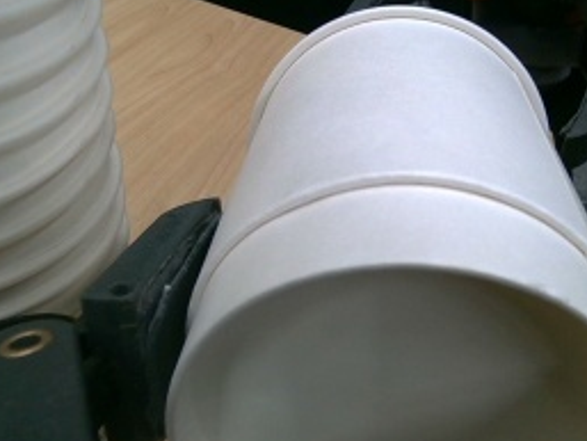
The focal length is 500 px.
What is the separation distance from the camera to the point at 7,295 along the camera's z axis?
126 mm

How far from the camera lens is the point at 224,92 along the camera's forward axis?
1.398ft

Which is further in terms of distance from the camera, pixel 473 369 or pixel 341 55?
pixel 341 55

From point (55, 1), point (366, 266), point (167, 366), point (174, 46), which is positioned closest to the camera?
point (366, 266)

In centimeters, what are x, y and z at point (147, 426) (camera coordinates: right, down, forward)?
(-2.1, 2.9, 7.4)

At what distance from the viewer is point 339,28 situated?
10.5 cm

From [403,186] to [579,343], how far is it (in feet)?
0.108

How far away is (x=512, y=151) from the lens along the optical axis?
7.2 cm

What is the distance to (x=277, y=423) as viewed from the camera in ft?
0.254

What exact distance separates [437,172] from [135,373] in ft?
0.162

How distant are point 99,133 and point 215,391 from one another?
81mm

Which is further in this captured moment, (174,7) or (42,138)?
(174,7)

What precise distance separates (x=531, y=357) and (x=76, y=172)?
107 mm

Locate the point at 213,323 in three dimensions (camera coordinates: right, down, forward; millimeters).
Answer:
(-10, 13, 65)

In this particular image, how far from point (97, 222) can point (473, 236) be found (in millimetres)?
109

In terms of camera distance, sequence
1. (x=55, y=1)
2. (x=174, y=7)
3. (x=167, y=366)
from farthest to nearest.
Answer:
(x=174, y=7), (x=55, y=1), (x=167, y=366)

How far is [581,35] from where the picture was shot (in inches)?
7.67

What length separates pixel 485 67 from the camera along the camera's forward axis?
9.2 cm

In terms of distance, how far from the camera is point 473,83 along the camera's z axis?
0.085 m

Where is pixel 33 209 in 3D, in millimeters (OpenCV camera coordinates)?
(-57, -3, 115)

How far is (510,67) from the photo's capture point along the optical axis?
104 mm

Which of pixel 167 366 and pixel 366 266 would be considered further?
pixel 167 366

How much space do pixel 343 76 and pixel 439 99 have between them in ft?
0.062
